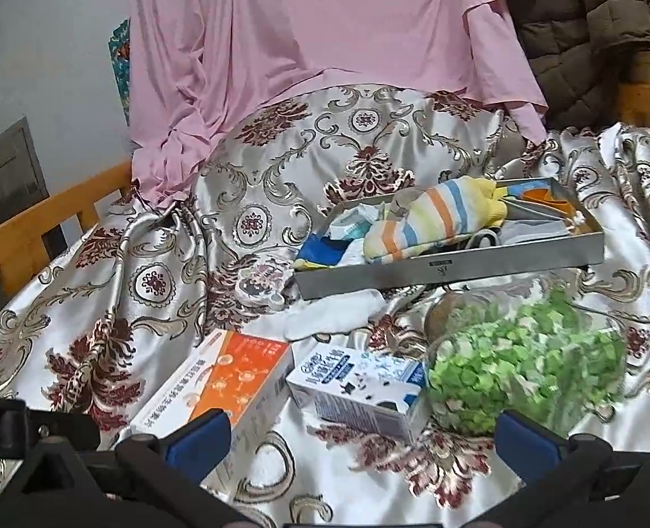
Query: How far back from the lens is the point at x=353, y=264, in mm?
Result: 455 millimetres
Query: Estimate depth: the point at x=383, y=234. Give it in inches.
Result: 17.7 inches
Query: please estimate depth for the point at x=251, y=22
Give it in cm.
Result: 105.7 centimetres
